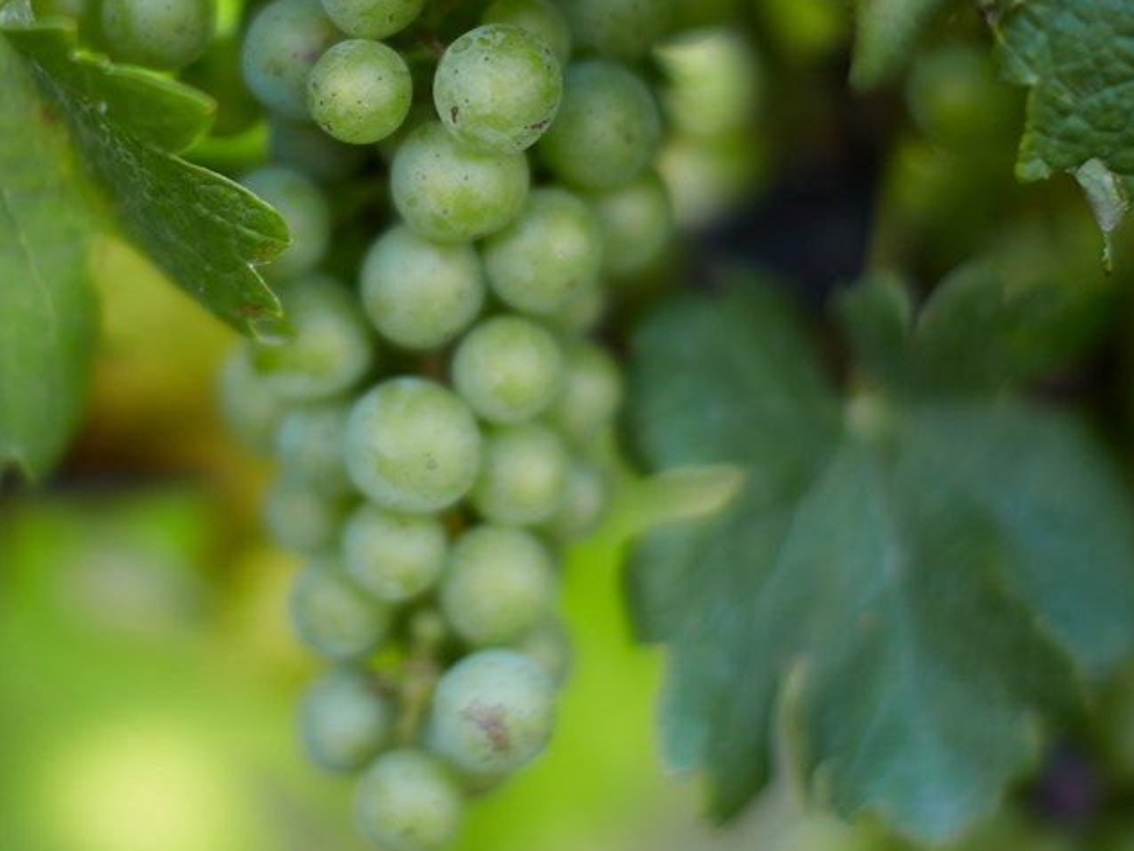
the grape leaf at (869, 563) depth estimate - 355 millimetres.
the grape bunch at (426, 45) depth from viewpoint - 303 millimetres.
the surface at (488, 705) depth from viewpoint - 313 millimetres.
depth to the surface at (670, 374) - 350 millimetres.
the grape leaf at (869, 563) distance from the grape bunch at (426, 45) - 96 millimetres.
camera distance the surface at (164, 330) minus the surface at (210, 239) - 123 millimetres.
